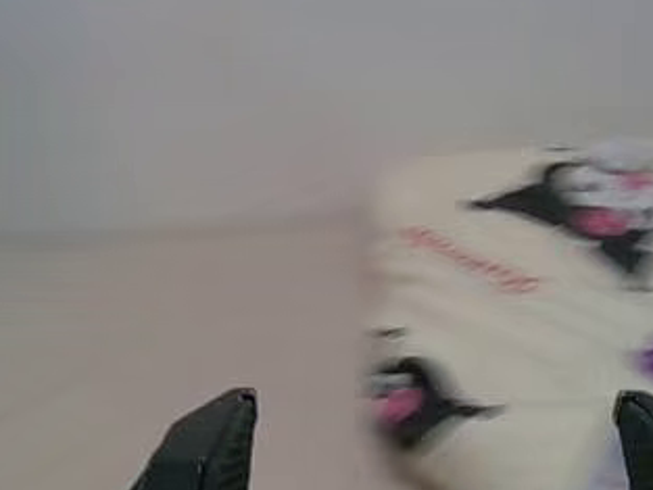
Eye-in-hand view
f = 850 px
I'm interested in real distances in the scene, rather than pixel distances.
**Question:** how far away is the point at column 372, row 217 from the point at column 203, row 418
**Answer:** Roughly 34.4 inches.

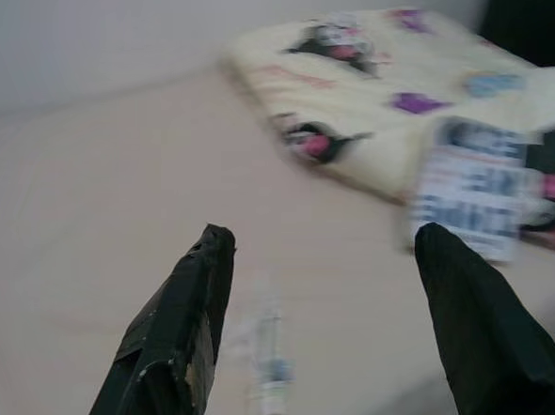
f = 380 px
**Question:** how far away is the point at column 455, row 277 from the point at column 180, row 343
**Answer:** Roughly 2.3 inches.

